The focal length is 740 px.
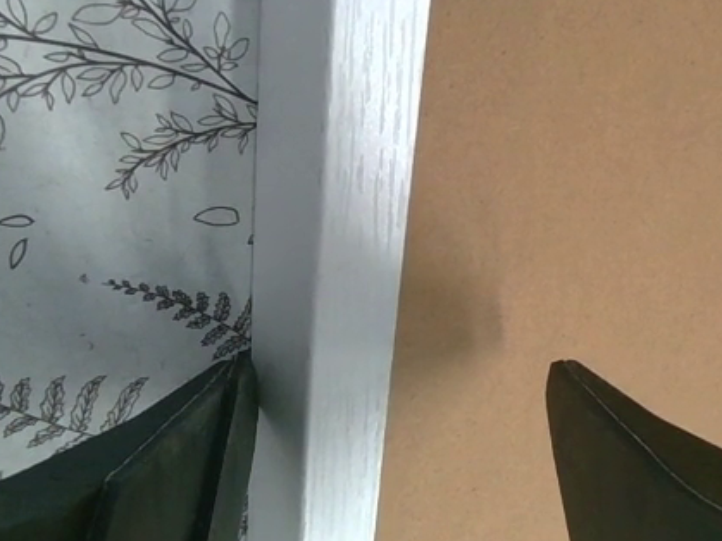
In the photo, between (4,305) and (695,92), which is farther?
(695,92)

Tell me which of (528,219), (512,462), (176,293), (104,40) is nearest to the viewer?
(104,40)

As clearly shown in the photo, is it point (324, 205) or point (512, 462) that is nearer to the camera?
point (324, 205)

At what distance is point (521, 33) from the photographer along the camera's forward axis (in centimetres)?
14.5

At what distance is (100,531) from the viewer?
0.250ft

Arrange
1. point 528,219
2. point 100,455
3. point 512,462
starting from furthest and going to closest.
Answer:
point 512,462 > point 528,219 > point 100,455

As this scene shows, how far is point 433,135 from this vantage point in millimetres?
142

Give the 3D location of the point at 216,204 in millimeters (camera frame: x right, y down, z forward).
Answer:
(-26, -12, 138)

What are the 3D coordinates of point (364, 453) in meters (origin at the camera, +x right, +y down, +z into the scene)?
(0.001, 0.037, 0.150)

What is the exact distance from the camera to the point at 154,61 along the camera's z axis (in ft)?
0.407

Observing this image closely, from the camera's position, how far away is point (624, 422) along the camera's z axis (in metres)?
0.102

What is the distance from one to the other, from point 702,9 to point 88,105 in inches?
5.47

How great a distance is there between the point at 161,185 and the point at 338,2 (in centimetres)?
4.5

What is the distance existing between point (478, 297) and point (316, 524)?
59mm

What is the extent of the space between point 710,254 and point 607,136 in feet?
0.213

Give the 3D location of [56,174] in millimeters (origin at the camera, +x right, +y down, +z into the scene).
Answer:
(-49, -15, 123)

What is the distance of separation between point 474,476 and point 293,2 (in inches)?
4.83

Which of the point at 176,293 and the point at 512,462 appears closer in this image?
the point at 176,293

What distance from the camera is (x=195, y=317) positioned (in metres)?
0.145

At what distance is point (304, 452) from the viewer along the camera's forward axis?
14.3 centimetres

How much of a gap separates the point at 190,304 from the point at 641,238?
0.115m

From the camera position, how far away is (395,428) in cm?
16.4

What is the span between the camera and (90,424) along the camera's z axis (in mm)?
141
